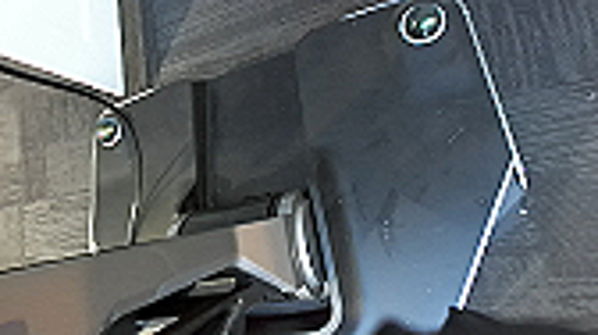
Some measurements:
### The spot at pixel column 30, row 169 and the spot at pixel column 418, row 308: distance? In m, please. Tell me briefly.
My estimate is 1.224m.

### Taking depth into account, what's the distance between the spot at pixel column 97, row 197 and the spot at pixel column 514, row 176? In m, please. Tell me briefly.
Around 0.634m.

### i need the depth for the spot at pixel column 40, row 215
In m, please. Tell me briefly.
The camera is 0.988m from the spot at pixel column 40, row 215.

### Using depth, how far is the spot at pixel column 165, row 19 from the spot at pixel column 261, row 222? In m, please. Tell me briefly.
I get 0.839m.

### From where this photo was taken, how far away is the spot at pixel column 30, row 169? In m, please. Tell me briefly.
1.024m from the camera.

### Which is nearer to the camera, would you say: the spot at pixel column 165, row 19 or the spot at pixel column 261, row 222? Tell me briefly.
The spot at pixel column 261, row 222 sits closer.

### The spot at pixel column 97, row 197 nearer to the lens than the spot at pixel column 418, row 308?
No.

